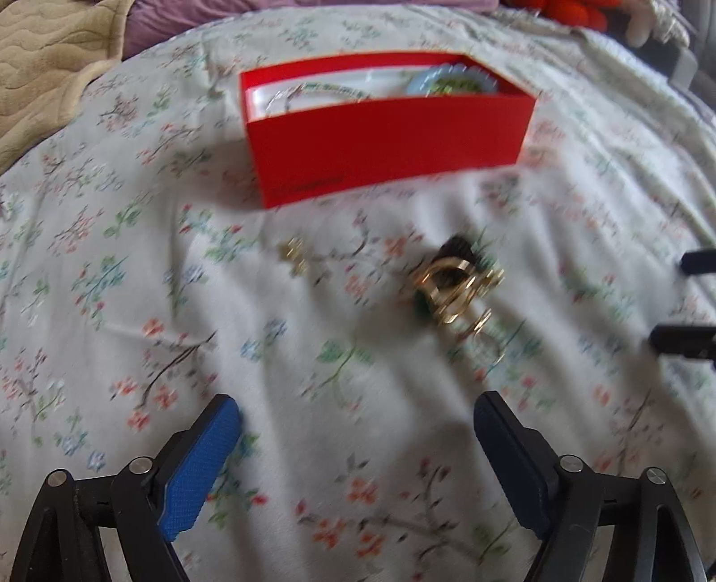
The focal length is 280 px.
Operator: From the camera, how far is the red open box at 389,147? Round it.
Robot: 17 centimeters.
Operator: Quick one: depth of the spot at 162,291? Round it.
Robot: 14 centimeters.
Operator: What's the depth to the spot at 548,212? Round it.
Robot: 18 centimeters.
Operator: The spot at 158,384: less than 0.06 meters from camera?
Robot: Nope.
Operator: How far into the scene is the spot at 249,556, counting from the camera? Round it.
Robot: 9 centimeters.
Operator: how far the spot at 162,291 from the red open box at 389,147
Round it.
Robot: 14 centimeters.
